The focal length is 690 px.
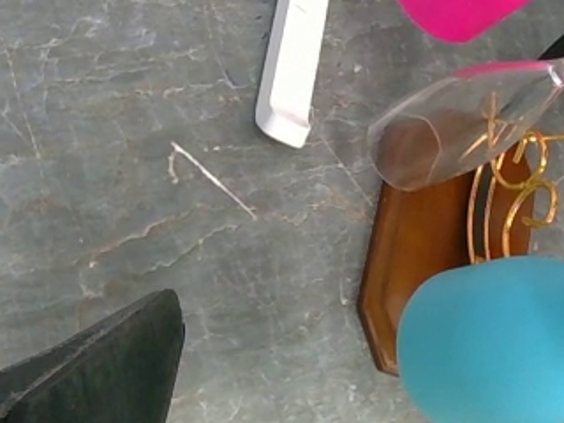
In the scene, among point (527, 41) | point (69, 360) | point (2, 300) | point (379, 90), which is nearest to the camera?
point (69, 360)

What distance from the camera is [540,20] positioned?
23.84 inches

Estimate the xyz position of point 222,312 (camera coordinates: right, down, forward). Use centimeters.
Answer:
(-3.4, 6.0, 42.0)

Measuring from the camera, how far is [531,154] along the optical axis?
556 millimetres

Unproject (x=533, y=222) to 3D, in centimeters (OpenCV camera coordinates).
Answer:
(19.7, 0.9, 51.7)

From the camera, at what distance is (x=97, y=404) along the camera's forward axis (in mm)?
113

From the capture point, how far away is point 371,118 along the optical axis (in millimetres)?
496

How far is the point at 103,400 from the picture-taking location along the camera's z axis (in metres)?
0.11

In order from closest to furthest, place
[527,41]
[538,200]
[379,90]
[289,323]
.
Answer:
[289,323] < [379,90] < [538,200] < [527,41]

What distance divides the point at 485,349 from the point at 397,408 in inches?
7.69

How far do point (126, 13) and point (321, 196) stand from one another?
166mm

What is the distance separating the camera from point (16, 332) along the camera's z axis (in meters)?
0.37

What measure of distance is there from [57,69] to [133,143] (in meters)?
0.06

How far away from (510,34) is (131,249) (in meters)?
0.38

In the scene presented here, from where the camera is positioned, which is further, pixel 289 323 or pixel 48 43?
pixel 289 323

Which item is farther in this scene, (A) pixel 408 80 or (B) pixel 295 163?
(A) pixel 408 80

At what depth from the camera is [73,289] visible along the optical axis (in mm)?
388

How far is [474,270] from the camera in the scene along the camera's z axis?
0.30 m

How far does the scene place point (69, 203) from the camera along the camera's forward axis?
396mm

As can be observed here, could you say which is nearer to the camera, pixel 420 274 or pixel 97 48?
pixel 97 48

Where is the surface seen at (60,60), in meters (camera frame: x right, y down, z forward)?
(-0.123, -0.086, 0.411)

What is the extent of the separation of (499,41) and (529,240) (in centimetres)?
17.7

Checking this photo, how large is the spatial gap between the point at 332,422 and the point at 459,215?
0.17 m
